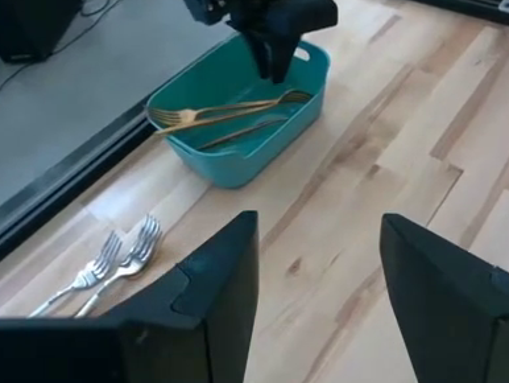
To grab the fork at pixel 91,275, do I steer left or right? -> left
gripper pushed 60 centimetres where it points... still short of the fork at pixel 91,275? -> nope
How far above or below the gripper's pointing line is the fork at pixel 91,275 in the wrist camera image? (Unit: centimeters) Round it. -> 22 centimetres down
